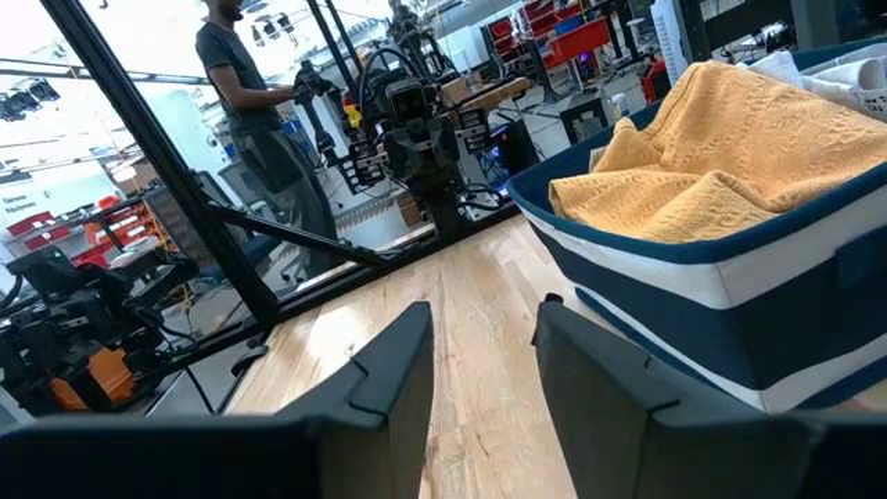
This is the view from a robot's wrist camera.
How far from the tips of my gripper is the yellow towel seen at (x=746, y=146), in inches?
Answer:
13.7
